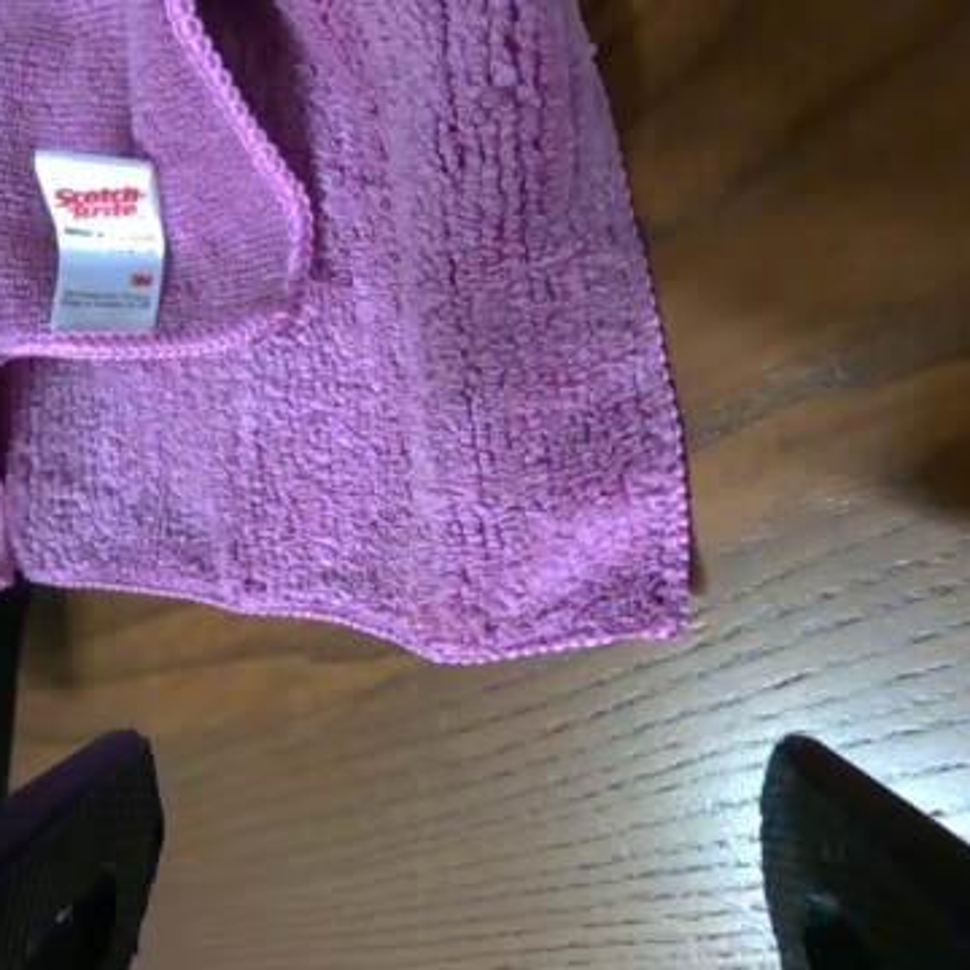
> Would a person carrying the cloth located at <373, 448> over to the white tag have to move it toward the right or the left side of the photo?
Left
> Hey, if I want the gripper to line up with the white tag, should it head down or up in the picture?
Up
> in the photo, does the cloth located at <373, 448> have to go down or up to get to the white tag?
Up
